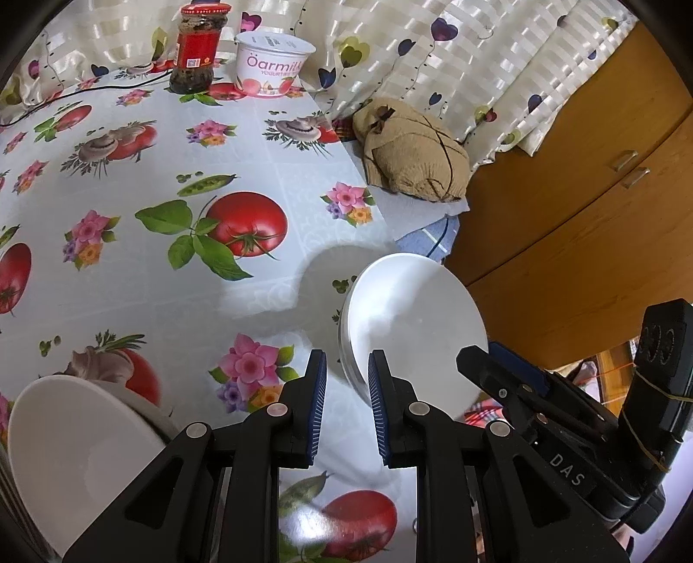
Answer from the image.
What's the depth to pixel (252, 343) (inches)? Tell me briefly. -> Roughly 6.6 inches from the viewpoint.
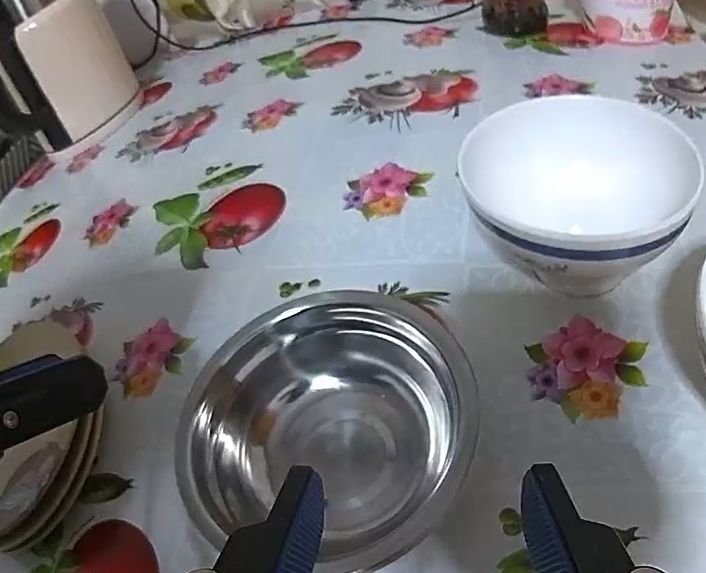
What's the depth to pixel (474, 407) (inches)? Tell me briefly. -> Roughly 7.6 inches from the viewpoint.
